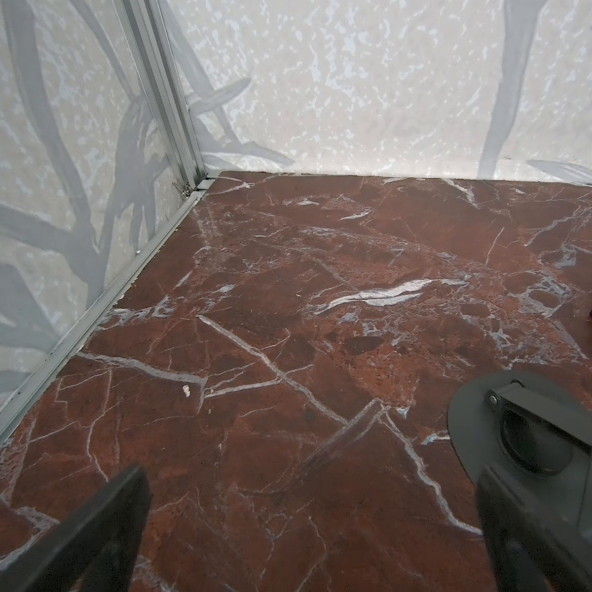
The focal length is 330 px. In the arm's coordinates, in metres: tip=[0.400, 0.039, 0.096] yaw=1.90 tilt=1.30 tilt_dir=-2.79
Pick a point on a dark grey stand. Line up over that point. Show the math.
Dark grey stand: pixel (520, 426)
Where the gripper would land: (325, 563)
Gap right in the picture ~ 0.110 m
Gap up in the picture ~ 0.054 m
Picture right, in the arm's axes = (cos(yaw), sin(yaw)) = (cos(1.90), sin(1.90)) = (-0.323, 0.946)
Picture up, in the arm's axes = (-sin(yaw), cos(yaw)) = (-0.946, -0.323)
Move = gap right * picture right + gap up * picture up = 0.110 * (-0.323, 0.946) + 0.054 * (-0.946, -0.323) = (-0.087, 0.087) m
Goal = tip + move = (0.400, 0.039) + (-0.087, 0.087) = (0.313, 0.126) m
Distance to move = sqrt((-0.087)**2 + 0.087**2) = 0.123 m
Lined up before moving (within 0.02 m)? 0.123 >= 0.02, so no
